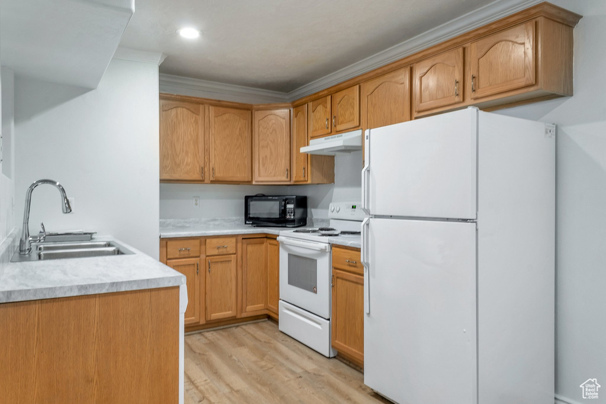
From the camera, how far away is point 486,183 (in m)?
1.91

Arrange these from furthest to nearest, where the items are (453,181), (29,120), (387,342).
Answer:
(29,120), (387,342), (453,181)

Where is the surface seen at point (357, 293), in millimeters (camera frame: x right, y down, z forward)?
(366, 620, 2736)

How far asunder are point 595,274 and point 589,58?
112cm

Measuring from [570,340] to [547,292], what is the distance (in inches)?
11.5

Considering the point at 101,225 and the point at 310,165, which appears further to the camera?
the point at 310,165

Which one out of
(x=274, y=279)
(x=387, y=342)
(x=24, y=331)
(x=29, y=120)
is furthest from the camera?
(x=274, y=279)

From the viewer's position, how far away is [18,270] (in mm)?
1520

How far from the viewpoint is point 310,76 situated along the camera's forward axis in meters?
3.99

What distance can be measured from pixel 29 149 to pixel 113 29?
153cm

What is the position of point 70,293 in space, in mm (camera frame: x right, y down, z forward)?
(-721, 283, 1256)

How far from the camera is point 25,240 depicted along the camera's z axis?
207cm

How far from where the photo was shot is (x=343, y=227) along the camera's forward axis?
3.81m

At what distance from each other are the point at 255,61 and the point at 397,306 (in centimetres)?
241

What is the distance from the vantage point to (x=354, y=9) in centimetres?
253

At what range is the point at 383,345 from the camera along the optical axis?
2.33 meters

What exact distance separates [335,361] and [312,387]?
1.41ft

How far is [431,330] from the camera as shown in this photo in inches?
80.7

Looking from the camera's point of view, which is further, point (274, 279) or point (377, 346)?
point (274, 279)

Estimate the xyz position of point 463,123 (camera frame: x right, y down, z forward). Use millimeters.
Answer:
(749, -366, 1894)

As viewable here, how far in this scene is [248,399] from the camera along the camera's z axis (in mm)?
2395

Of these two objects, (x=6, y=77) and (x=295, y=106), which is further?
(x=295, y=106)

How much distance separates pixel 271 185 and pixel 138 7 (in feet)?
7.67
